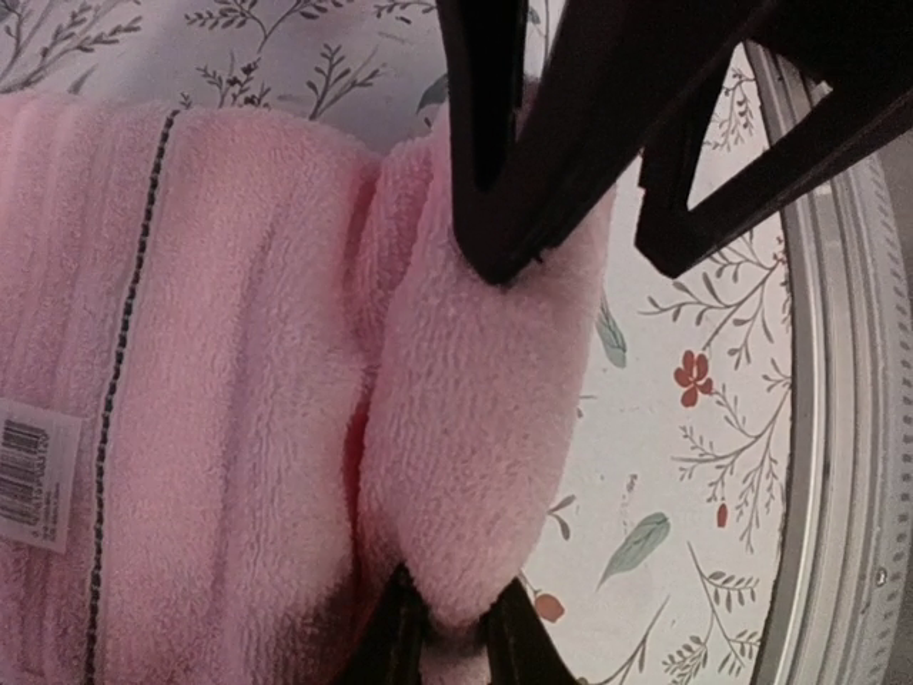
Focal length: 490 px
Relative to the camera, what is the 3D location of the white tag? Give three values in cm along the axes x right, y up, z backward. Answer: [-9.4, -2.4, -8.2]
